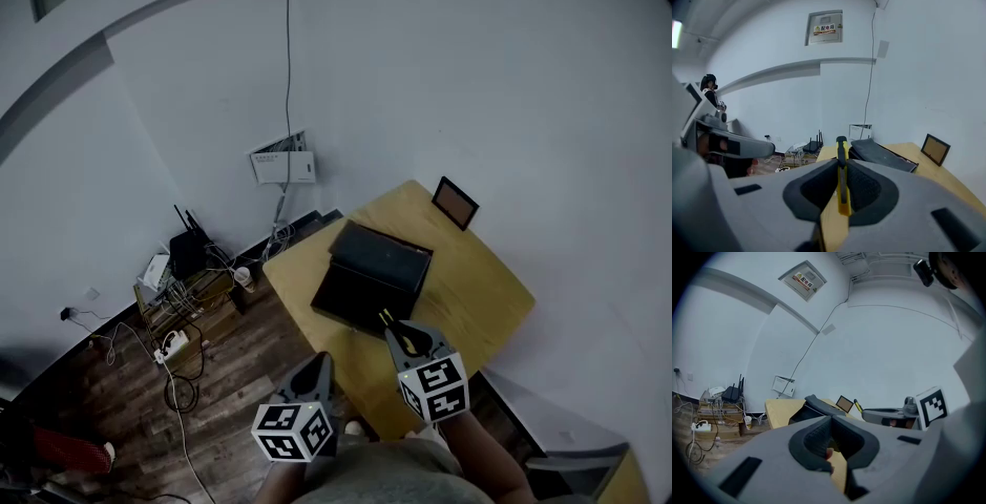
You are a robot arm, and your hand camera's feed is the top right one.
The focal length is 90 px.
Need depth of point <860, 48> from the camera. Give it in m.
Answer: 0.718 m
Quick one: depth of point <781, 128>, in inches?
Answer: 54.4 in
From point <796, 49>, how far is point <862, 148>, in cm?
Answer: 127.6 cm
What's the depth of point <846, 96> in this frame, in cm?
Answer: 97.8 cm
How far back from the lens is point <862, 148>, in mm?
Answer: 340 mm
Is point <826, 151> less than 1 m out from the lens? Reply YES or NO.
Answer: YES
